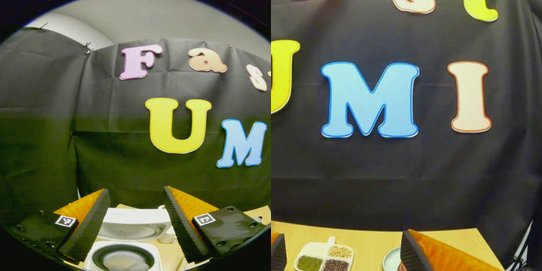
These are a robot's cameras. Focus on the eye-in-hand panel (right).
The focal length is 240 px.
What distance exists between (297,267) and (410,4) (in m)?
1.054

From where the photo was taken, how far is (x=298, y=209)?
780mm

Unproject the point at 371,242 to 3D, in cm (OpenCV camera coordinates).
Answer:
(-9.1, 38.1, 66.3)

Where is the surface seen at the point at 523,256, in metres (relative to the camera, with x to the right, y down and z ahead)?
(0.586, 0.599, 0.840)

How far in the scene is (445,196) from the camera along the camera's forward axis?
872 millimetres

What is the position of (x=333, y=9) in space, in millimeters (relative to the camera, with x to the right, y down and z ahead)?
(-228, -523, 702)

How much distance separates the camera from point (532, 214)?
82.4 cm

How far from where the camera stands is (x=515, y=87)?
0.874m

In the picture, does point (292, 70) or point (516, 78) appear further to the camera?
point (516, 78)

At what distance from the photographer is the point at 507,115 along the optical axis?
881 mm

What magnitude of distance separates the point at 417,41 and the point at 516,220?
2.864ft

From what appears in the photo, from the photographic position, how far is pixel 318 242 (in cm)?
59.6

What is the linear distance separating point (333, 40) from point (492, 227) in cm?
101.6

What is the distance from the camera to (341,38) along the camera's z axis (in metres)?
0.728

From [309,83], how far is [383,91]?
10.03 inches

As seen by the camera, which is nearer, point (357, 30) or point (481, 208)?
point (357, 30)

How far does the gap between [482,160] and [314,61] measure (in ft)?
2.418

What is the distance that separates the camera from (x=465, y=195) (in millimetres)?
885

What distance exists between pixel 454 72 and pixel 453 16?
0.269m

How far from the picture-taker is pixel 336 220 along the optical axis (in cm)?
81.6
